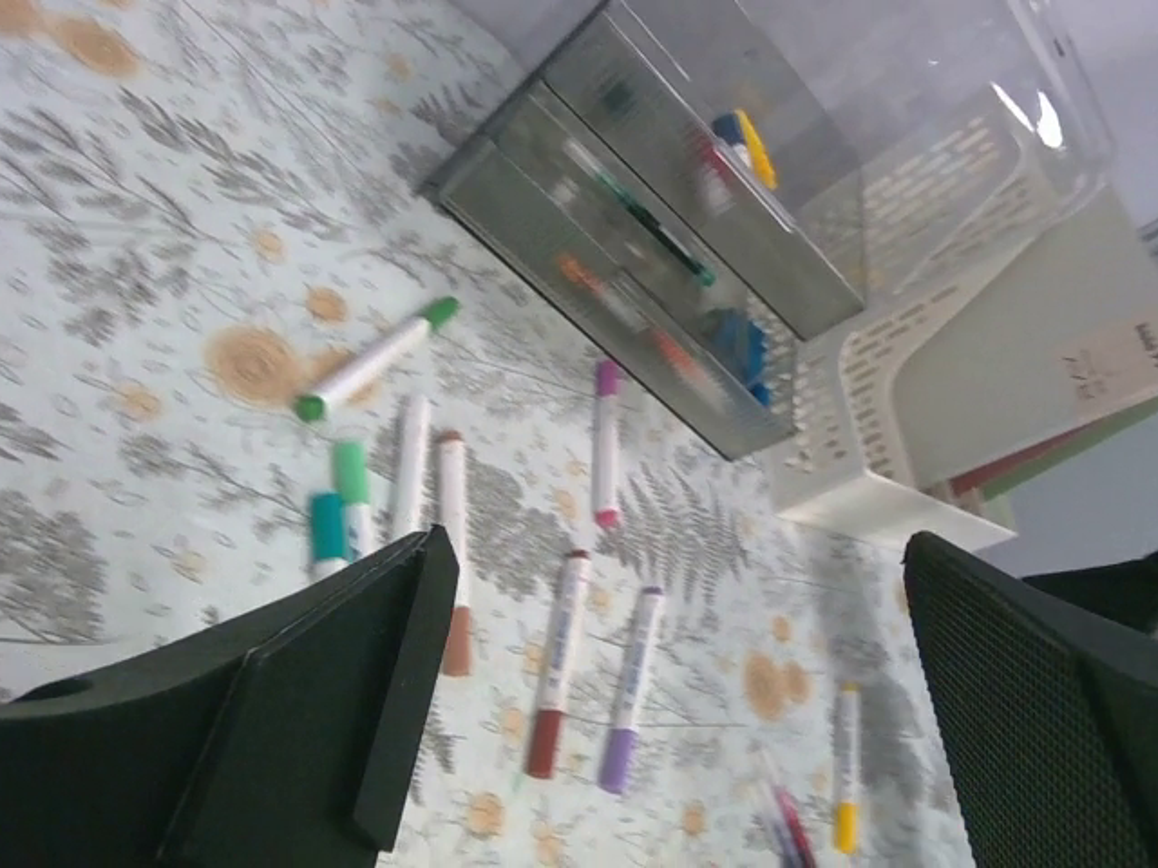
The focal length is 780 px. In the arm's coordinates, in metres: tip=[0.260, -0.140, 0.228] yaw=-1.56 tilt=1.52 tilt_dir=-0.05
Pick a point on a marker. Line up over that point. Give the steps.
Marker: pixel (370, 362)
Spot straight below the gripper: (197, 743)
Offset right in the image ≈ 0.014 m
Offset up in the image ≈ 0.180 m
Image right, in the arm's axes = (cos(yaw), sin(yaw)) = (cos(-1.56), sin(-1.56)) = (0.011, -1.000)
Image up, in the arm's axes = (-sin(yaw), cos(yaw)) = (1.000, 0.011)
Move = offset right × image right + offset up × image up = 0.014 × (0.011, -1.000) + 0.180 × (1.000, 0.011) = (0.180, -0.012) m
New position = tip + move = (0.260, -0.140) + (0.180, -0.012) = (0.440, -0.152) m
Length of the move = √(0.180² + (-0.012)²) = 0.180 m
Lined up already (within 0.02 m)? 0.180 ≥ 0.02, so no
